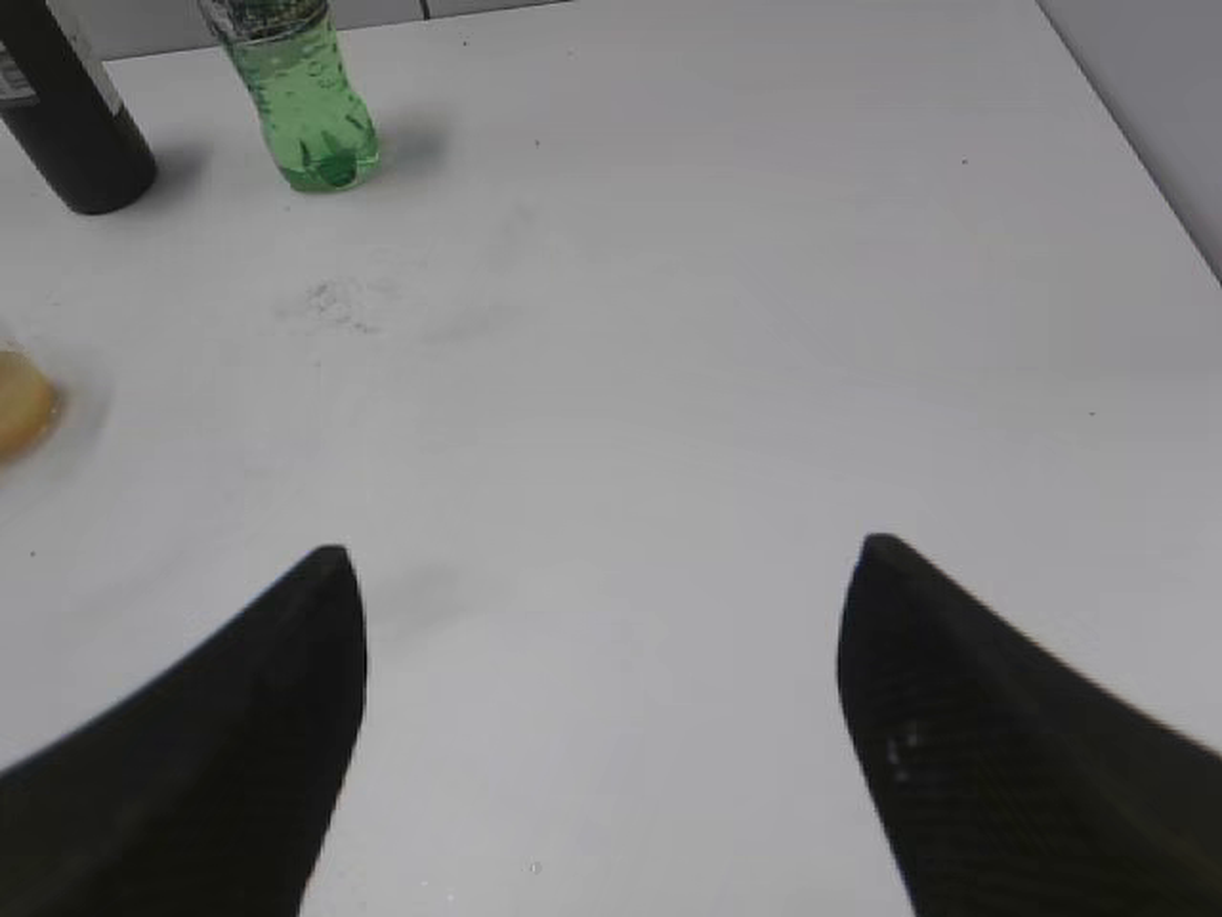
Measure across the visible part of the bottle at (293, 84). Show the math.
Physical size ≈ 5.0 cm
Edge pixels: (255, 103), (341, 61)
Size in the image = √((341 - 255)² + (103 - 61)²) = 96 px
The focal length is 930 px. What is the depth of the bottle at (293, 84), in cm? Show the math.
Depth = focal length × physical size / size in the image = 930 × 5.0 / 96 = 48.4 cm
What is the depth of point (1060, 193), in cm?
48.2
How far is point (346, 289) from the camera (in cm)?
49.2
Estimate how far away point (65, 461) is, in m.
0.438
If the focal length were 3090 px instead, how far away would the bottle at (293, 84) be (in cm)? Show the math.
Depth = focal length × physical size / size in the image = 3090 × 5.0 / 96 = 160.9 cm
